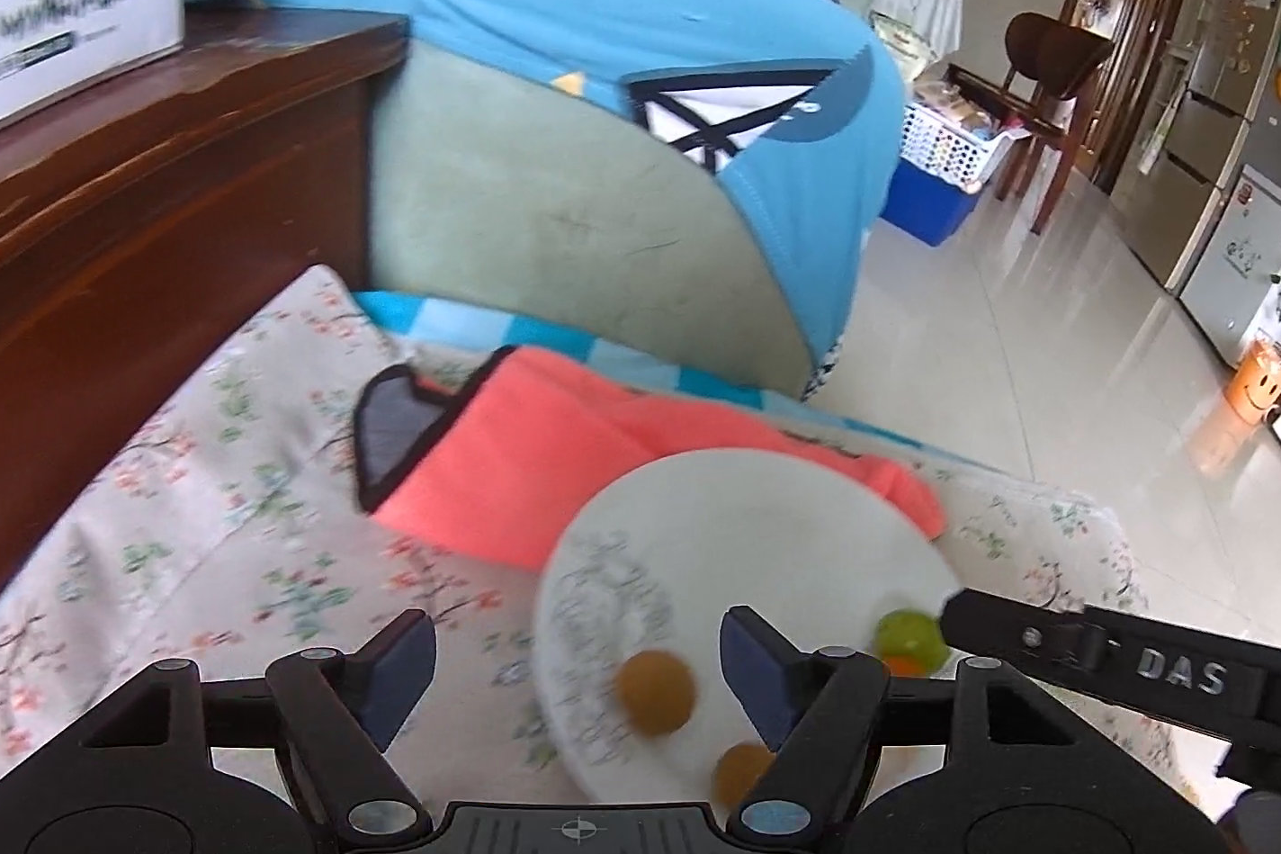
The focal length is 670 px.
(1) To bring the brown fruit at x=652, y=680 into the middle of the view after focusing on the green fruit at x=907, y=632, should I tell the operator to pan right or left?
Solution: left
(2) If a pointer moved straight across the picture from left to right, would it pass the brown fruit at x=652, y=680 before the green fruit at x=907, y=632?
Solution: yes
